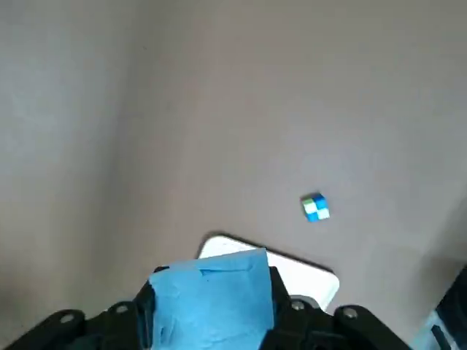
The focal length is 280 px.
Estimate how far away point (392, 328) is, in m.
0.658
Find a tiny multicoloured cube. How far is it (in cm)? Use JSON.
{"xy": [315, 207], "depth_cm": 53.9}
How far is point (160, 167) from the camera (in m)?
0.532
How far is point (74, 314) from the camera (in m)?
0.105
